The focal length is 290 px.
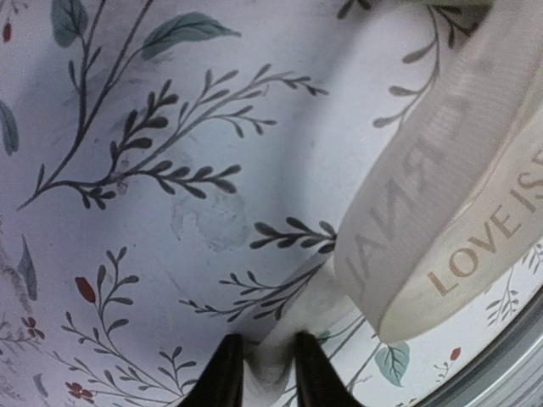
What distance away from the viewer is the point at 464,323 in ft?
0.306

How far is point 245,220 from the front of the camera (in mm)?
80

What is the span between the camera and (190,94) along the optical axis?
0.232 ft

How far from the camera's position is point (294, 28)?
0.066 metres

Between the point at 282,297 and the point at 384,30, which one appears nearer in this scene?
the point at 384,30

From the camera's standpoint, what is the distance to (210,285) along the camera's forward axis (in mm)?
86

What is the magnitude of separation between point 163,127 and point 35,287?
9.0 centimetres

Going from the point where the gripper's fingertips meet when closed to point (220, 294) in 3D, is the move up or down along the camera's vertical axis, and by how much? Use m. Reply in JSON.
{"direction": "up", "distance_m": 0.022}

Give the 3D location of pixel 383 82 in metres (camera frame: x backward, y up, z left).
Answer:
(-0.069, 0.031, -0.031)

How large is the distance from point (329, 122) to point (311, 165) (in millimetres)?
12

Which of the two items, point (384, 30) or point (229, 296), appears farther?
point (229, 296)

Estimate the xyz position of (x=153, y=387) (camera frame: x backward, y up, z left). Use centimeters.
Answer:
(-10.3, -8.3, 5.1)

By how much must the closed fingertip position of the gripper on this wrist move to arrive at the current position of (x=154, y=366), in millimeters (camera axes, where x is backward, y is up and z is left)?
(-5, -16, 47)

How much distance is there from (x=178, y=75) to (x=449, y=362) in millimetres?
154

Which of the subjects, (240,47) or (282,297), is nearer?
(240,47)

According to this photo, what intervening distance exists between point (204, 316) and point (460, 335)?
105 millimetres

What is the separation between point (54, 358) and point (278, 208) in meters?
0.136

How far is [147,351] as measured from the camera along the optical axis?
9.6 cm

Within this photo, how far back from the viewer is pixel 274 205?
79 mm

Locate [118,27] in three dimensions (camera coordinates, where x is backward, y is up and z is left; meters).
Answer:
(-0.065, 0.049, 0.043)

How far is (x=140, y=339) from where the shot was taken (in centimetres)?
9.4

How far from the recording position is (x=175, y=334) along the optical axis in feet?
0.304

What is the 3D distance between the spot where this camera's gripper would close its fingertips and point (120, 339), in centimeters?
5.9

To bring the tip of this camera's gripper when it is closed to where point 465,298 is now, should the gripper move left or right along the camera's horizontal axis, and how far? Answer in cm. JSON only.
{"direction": "right", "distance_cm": 7.7}

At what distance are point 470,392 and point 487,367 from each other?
0.017 m
